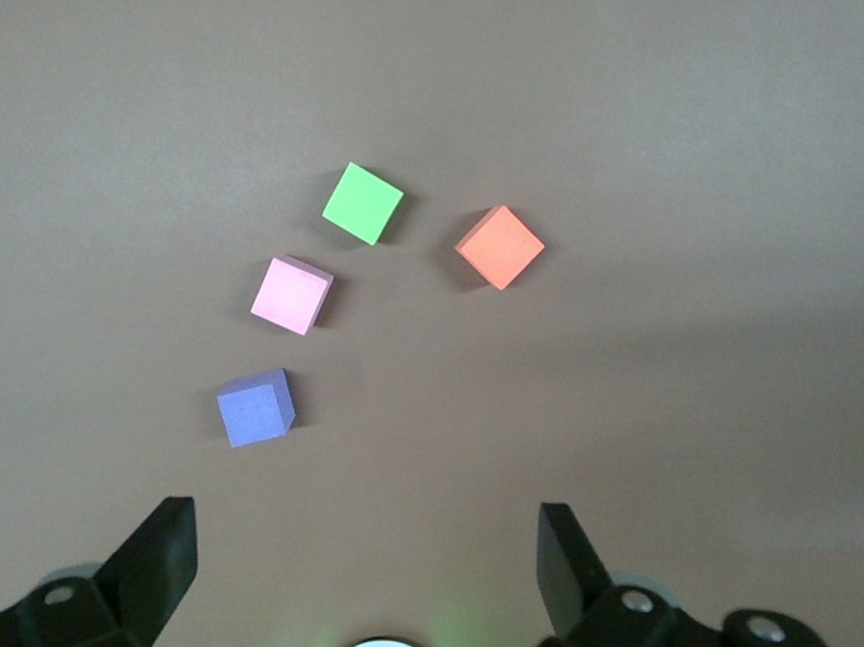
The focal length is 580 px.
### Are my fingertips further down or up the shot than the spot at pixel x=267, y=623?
Up

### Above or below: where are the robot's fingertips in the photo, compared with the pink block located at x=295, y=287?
Below

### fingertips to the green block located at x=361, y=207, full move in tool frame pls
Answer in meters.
Left by 0.033m, up by 0.129m, forward by 0.425m

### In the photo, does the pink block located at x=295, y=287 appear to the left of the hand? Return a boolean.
True

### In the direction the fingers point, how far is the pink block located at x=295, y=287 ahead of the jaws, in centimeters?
Around 43.3cm

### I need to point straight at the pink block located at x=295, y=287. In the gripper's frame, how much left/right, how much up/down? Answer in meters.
Left by 0.101m, up by 0.050m

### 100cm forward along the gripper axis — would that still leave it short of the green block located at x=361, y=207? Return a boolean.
False

